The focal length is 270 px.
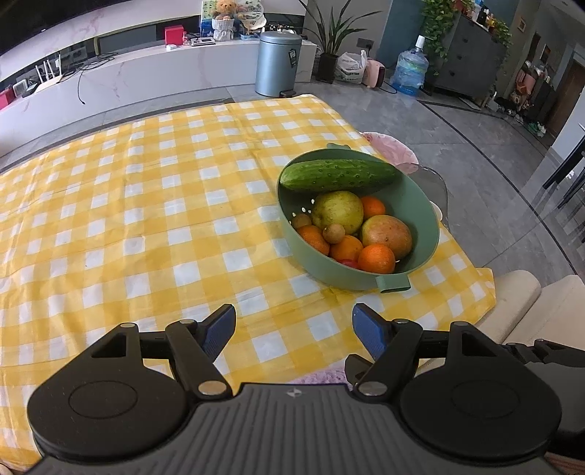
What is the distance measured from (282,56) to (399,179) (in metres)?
1.357

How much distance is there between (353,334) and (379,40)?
8.239 ft

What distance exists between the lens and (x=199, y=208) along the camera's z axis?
14.08 inches

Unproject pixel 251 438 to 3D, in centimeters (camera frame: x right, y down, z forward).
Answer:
(-0.8, 3.9, 4.4)

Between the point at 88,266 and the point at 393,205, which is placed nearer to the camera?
the point at 88,266

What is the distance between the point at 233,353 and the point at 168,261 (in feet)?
0.445

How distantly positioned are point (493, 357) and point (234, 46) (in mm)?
1777

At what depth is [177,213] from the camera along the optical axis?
0.347 meters

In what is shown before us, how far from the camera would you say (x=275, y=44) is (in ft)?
3.983

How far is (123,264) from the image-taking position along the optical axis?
288 millimetres

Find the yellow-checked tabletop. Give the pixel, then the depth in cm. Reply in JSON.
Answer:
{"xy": [146, 219], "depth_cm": 33.4}

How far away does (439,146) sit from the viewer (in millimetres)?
1486

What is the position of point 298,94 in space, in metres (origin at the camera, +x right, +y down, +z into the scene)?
(0.032, -0.963, 1.580)

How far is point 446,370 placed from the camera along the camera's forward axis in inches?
2.43

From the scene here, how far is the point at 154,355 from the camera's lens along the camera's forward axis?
85 millimetres

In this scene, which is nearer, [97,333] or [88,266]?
[97,333]

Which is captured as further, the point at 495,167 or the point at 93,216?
the point at 495,167

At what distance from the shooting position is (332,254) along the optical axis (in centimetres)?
31.2
